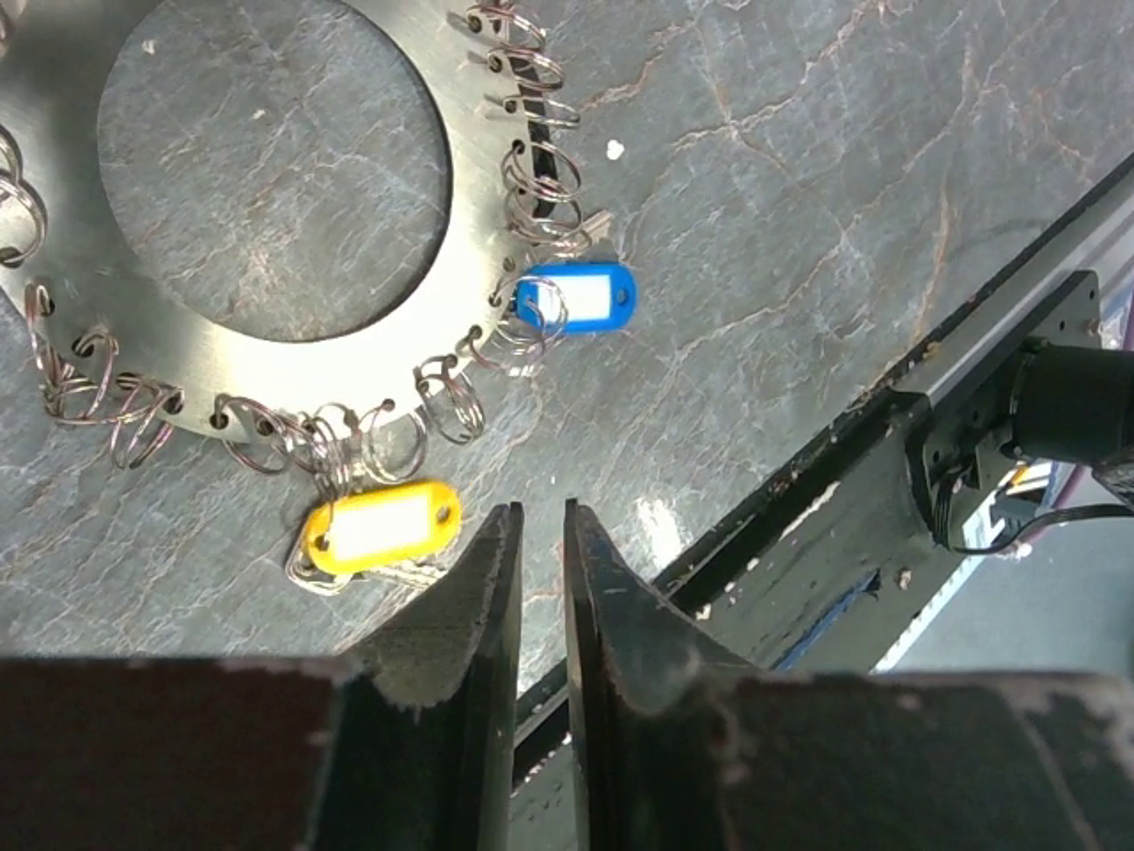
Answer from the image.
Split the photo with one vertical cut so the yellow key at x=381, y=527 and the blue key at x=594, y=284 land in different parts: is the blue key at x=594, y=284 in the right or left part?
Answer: right
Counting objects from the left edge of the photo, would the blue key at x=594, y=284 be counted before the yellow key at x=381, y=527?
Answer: no
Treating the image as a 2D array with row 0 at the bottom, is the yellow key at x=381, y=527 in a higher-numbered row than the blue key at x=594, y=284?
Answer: no
